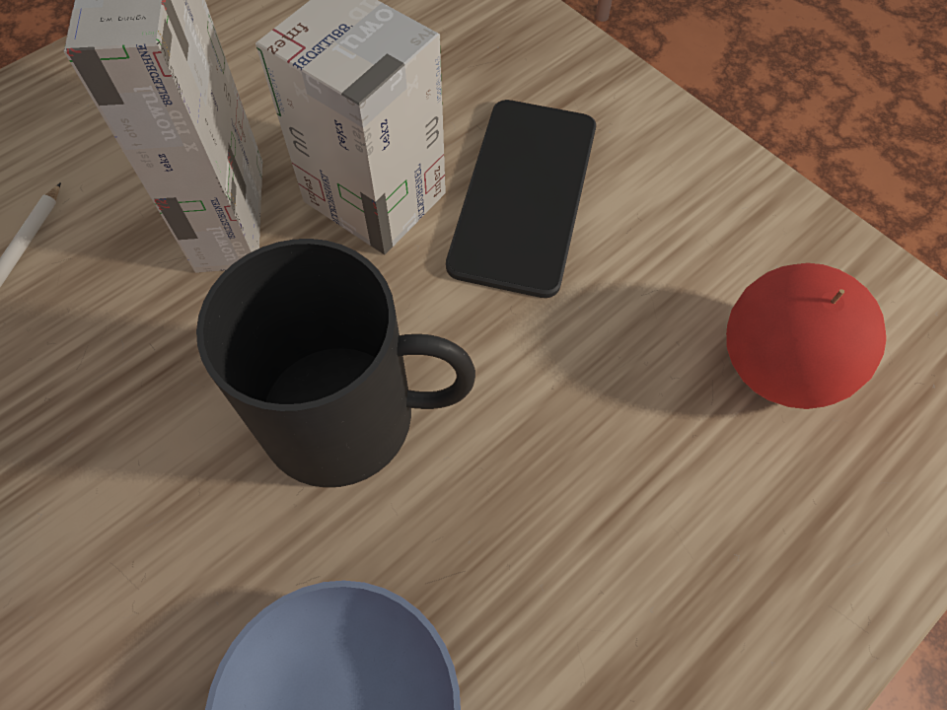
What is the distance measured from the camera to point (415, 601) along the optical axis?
38.4cm

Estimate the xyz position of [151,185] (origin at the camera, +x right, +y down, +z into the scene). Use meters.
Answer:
(-0.173, -0.091, 0.396)

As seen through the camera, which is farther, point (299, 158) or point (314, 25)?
point (299, 158)

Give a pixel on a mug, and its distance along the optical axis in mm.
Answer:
[313,350], 441 mm

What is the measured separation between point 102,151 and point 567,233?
0.330m

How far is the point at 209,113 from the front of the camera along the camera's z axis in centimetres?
39.0

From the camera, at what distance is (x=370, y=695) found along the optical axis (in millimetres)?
360

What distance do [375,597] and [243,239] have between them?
0.226 meters

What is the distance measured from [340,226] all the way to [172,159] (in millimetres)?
130

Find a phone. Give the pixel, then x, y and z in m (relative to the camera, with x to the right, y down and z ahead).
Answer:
(523,199), at (0.033, -0.104, 0.492)

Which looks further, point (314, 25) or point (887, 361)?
point (887, 361)

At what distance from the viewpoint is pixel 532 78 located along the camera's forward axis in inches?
21.78

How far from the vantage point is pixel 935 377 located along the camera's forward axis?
17.54 inches

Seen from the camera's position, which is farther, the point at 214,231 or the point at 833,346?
the point at 214,231

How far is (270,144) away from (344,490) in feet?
0.856

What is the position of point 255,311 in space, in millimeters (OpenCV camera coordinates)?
(-111, -22, 376)

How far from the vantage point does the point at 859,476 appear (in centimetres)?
41.7

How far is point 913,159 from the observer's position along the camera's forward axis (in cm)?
138.2

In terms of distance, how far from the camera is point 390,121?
1.296ft
